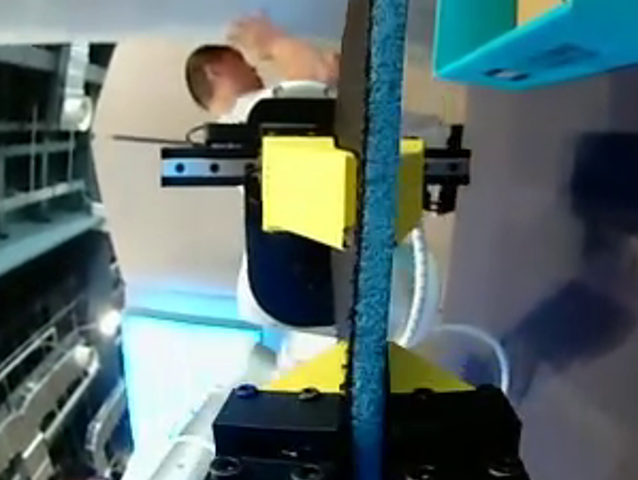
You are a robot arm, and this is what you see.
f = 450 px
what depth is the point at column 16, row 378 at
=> around 5.04 meters
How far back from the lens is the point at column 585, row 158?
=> around 0.45 meters
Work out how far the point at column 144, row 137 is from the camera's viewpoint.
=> around 1.52 meters
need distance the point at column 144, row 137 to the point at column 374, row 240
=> around 1.62 meters
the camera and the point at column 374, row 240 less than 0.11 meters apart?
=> yes
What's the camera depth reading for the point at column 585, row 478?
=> around 0.39 meters
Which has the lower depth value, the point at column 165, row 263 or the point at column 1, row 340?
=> the point at column 165, row 263
